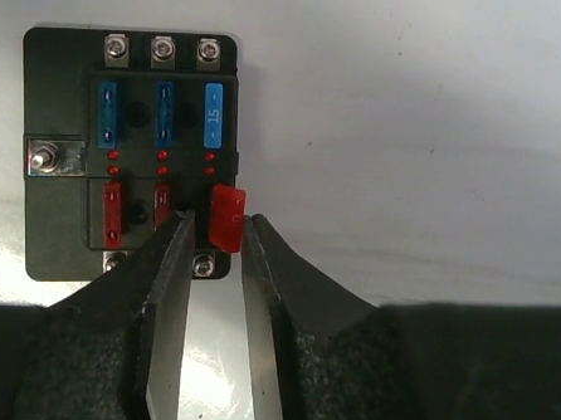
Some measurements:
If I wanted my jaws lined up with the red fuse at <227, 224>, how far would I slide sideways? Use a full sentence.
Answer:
The lateral move that lines the hand up with the red fuse at <227, 224> is 0.6 cm to the right.
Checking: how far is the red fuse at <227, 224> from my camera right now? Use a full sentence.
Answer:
The range from the camera to the red fuse at <227, 224> is 14.6 cm.
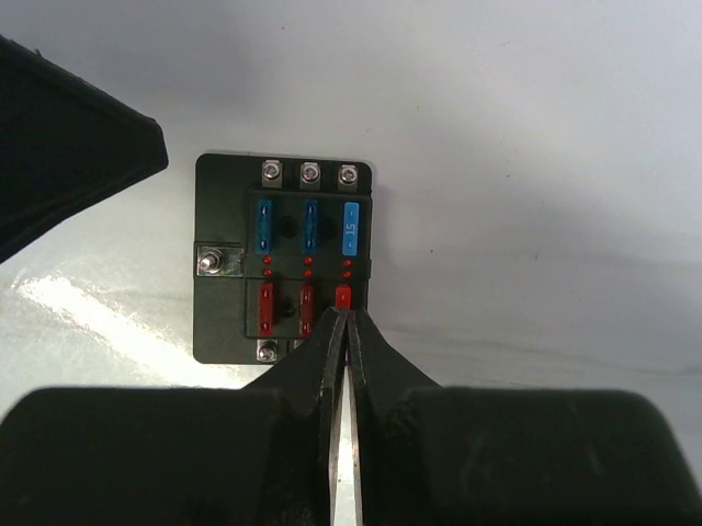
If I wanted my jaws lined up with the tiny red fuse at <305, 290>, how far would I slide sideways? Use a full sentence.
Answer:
The lateral move that lines the hand up with the tiny red fuse at <305, 290> is 1.3 cm to the left.
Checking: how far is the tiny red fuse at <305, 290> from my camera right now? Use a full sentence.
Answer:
The range from the camera to the tiny red fuse at <305, 290> is 16.3 cm.
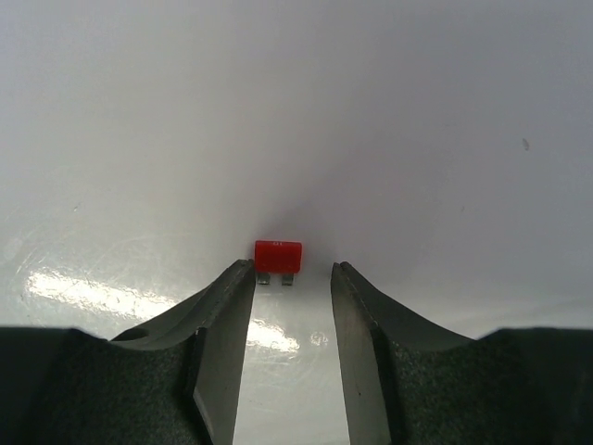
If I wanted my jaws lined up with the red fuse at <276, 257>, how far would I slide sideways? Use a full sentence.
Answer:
The lateral move that lines the hand up with the red fuse at <276, 257> is 0.4 cm to the left.
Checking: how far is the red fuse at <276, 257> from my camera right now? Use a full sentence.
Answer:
The range from the camera to the red fuse at <276, 257> is 14.8 cm.
